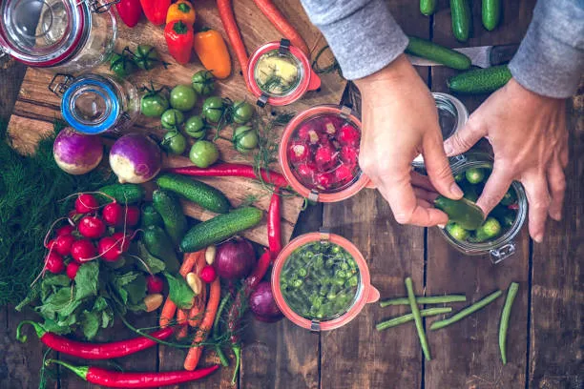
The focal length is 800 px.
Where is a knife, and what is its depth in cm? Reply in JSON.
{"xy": [476, 55], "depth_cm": 89.6}
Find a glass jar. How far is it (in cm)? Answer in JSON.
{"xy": [511, 232], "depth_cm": 87.3}
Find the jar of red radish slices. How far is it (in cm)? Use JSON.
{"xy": [323, 153], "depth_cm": 87.8}
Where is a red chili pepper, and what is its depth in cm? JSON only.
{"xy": [93, 347], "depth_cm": 94.3}
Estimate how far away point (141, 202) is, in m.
0.932
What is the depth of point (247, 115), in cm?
89.9
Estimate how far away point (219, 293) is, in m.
0.937
